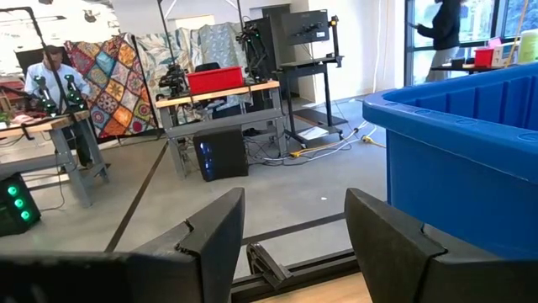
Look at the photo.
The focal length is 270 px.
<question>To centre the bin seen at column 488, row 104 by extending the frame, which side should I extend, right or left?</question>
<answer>Right.</answer>
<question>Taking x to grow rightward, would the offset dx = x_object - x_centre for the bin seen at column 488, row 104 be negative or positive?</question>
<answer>Positive.</answer>
